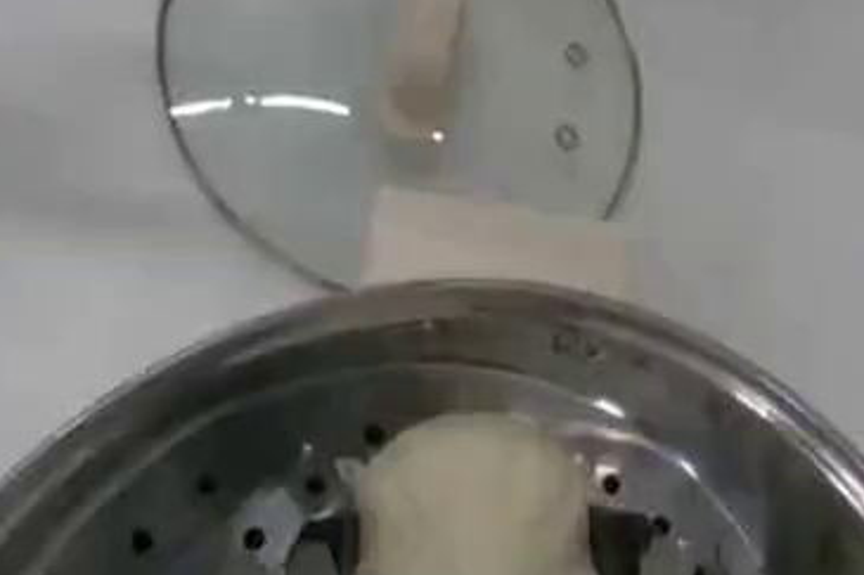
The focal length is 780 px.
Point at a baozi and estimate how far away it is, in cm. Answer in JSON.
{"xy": [472, 514], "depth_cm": 18.8}
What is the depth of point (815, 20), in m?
0.538
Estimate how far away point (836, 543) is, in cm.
22.4
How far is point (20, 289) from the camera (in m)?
0.379
